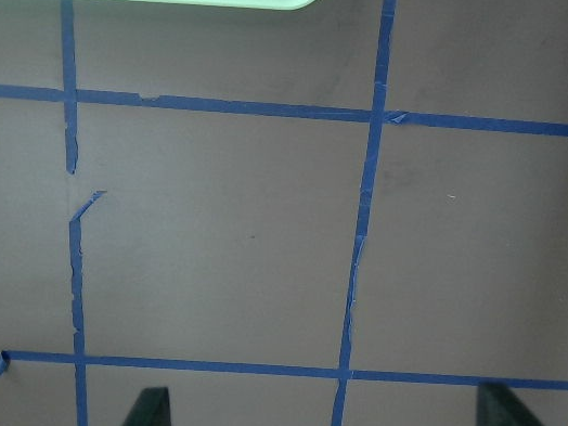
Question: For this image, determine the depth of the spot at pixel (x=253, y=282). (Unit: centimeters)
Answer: roughly 44.2cm

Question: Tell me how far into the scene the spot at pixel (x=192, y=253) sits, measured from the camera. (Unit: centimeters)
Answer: roughly 43.3cm

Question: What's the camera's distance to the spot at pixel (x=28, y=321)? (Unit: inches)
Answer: roughly 17.7in

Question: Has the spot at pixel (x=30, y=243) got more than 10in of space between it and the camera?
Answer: yes

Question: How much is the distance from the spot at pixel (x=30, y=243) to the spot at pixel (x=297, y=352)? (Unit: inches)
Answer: roughly 10.0in

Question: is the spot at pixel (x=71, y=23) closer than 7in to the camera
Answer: no

